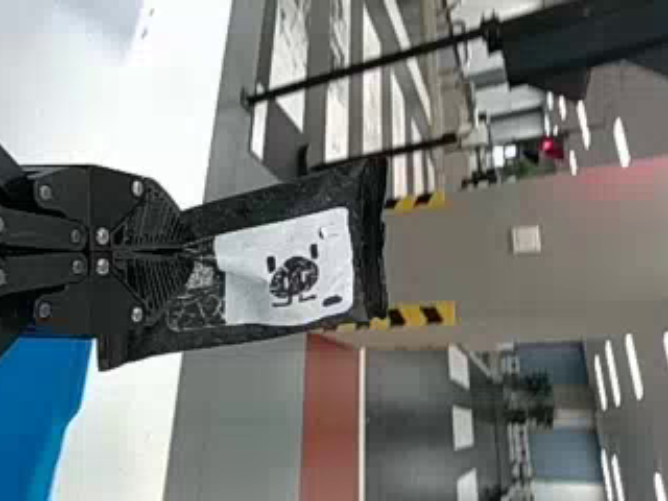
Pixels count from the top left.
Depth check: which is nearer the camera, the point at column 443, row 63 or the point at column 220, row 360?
point at column 220, row 360
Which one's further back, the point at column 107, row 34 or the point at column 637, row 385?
point at column 637, row 385
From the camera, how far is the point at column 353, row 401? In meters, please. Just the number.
2.97
